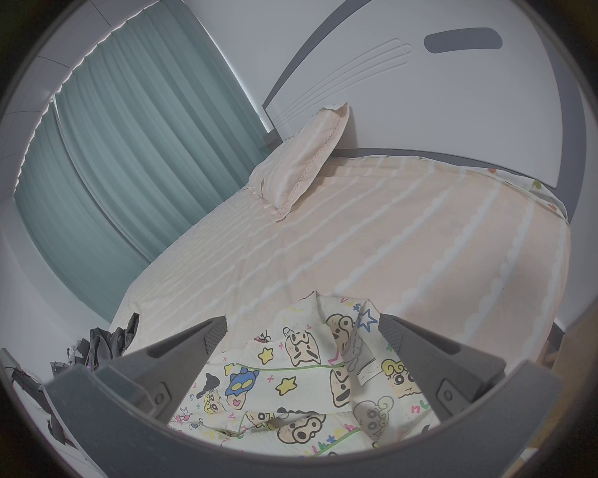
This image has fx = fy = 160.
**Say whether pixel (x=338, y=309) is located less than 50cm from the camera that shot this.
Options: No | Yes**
Yes

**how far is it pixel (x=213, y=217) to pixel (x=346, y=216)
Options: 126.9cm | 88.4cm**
88.4cm

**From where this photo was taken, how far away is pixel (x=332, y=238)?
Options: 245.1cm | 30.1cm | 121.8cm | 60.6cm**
30.1cm

